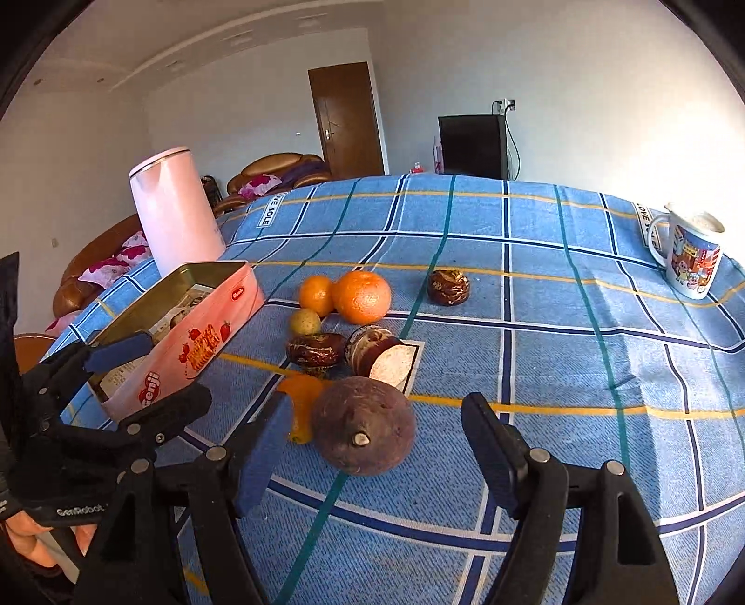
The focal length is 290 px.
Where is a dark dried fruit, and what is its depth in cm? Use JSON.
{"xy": [448, 288], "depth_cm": 22.8}
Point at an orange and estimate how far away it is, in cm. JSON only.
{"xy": [361, 292], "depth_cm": 21.4}
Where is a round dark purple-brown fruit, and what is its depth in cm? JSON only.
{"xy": [363, 421], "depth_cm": 11.1}
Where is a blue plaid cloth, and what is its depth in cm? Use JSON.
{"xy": [572, 332], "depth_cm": 18.3}
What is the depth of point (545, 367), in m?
0.165
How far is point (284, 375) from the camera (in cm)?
19.8
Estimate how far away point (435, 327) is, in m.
0.216
